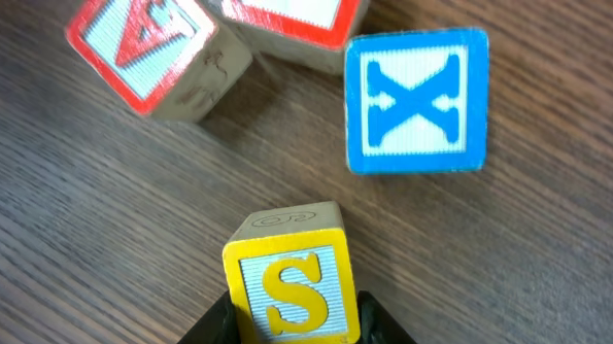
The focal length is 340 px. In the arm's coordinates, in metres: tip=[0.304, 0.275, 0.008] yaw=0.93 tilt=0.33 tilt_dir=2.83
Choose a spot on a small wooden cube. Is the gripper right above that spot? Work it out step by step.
Small wooden cube: at (170, 58)
Spot straight below the gripper: (298, 307)
Gap right in the image ≈ -0.030 m
Gap up in the image ≈ 0.066 m
Image right, in the arm's axes = (cos(yaw), sin(yaw)) = (cos(0.93), sin(0.93)) = (0.598, 0.802)
Image up, in the arm's axes = (-sin(yaw), cos(yaw)) = (-0.802, 0.598)
Move = gap right × image right + gap up × image up = -0.030 × (0.598, 0.802) + 0.066 × (-0.802, 0.598) = (-0.071, 0.015) m
Goal = tip + move = (0.304, 0.275) + (-0.071, 0.015) = (0.233, 0.290) m
Length of the move = √((-0.071)² + 0.015²) = 0.073 m
Lined up (within 0.02 m)? 0.073 ≥ 0.02, so no
